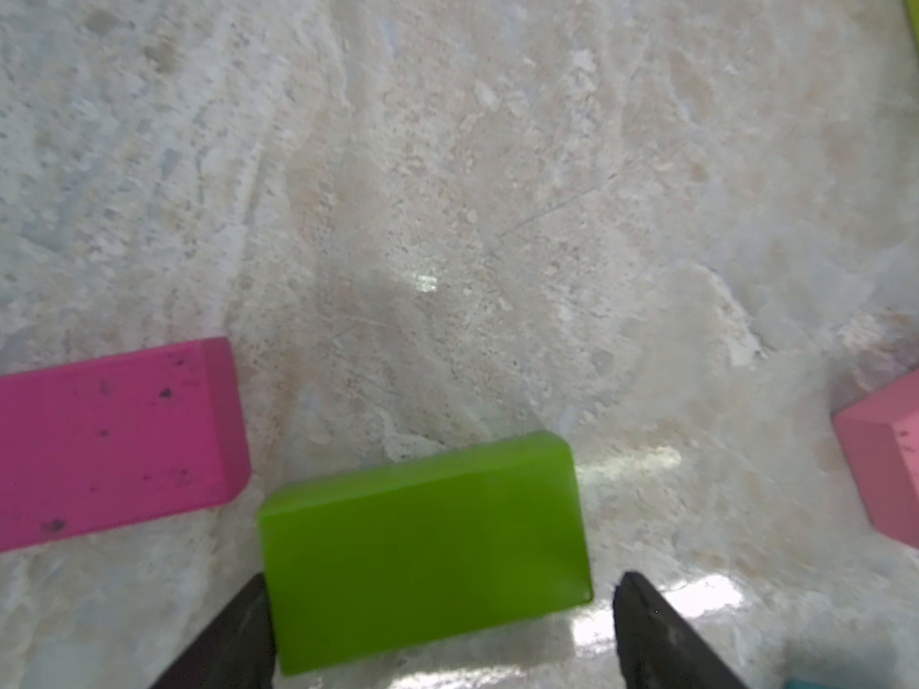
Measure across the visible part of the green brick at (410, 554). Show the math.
Physical span ≈ 5.9 cm
Edges: (268, 585), (581, 517)
Span in pixels = √((581 − 268)² + (585 − 517)²) = 320 px
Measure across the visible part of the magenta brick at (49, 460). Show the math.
Physical span ≈ 2.8 cm
Edges: (33, 371), (64, 537)
Span in pixels = √((64 − 33)² + (537 − 371)²) = 169 px
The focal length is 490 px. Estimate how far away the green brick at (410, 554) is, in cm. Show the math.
Distance from the camera = focal length × physical span / span in pixels = 490 × 5.9 / 320 = 9.0 cm
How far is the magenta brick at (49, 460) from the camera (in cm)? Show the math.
Distance from the camera = focal length × physical span / span in pixels = 490 × 2.8 / 169 = 8.1 cm
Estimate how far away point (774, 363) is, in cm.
11.4
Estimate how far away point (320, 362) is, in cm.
10.4
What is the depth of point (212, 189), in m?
0.10
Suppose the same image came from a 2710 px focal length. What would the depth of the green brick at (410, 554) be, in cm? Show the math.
Distance from the camera = focal length × physical span / span in pixels = 2710 × 5.9 / 320 = 50.0 cm
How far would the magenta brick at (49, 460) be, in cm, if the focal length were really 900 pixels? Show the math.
Distance from the camera = focal length × physical span / span in pixels = 900 × 2.8 / 169 = 14.9 cm
